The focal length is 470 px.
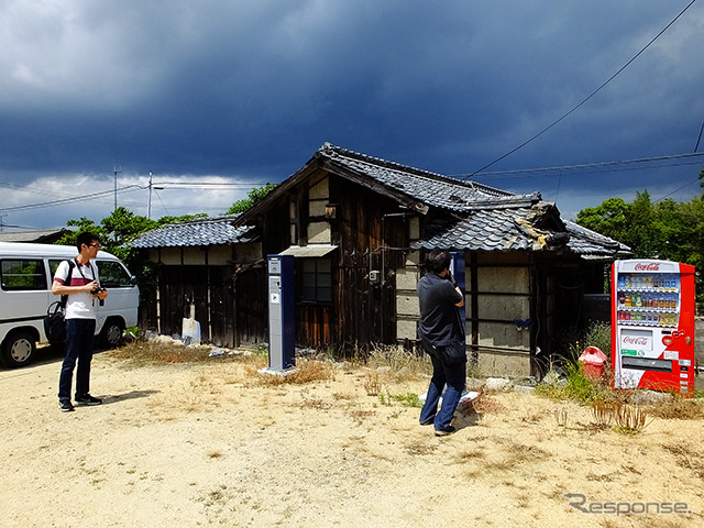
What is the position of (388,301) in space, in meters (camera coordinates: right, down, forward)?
(0.67, 0.69, 8.55)

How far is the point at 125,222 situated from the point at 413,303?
402 inches

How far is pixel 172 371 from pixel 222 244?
331cm

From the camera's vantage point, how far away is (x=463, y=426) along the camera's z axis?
530 centimetres

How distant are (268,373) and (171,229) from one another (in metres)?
7.46

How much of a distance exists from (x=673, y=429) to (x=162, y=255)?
442 inches

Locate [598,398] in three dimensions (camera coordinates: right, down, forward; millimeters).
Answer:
(3170, 1729, 6051)

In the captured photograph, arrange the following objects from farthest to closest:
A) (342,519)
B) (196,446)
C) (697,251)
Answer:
(697,251), (196,446), (342,519)

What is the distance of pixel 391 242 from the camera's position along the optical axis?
850 centimetres

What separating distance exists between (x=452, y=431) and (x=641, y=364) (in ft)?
10.7

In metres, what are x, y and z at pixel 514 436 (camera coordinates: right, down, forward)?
(1.70, 1.80, 4.93)

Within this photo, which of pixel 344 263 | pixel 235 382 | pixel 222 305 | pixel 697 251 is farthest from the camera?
pixel 697 251

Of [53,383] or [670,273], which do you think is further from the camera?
[53,383]

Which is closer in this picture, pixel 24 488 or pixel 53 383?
pixel 24 488

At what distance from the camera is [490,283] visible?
25.0ft

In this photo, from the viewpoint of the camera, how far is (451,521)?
331cm

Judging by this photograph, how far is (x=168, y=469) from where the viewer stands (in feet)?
14.1

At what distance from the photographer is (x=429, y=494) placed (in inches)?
146

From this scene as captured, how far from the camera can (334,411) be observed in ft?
19.4

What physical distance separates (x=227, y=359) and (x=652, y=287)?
25.0 feet

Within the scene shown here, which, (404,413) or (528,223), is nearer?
(404,413)

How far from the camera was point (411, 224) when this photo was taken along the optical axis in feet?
27.3

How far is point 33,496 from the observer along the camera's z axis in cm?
386
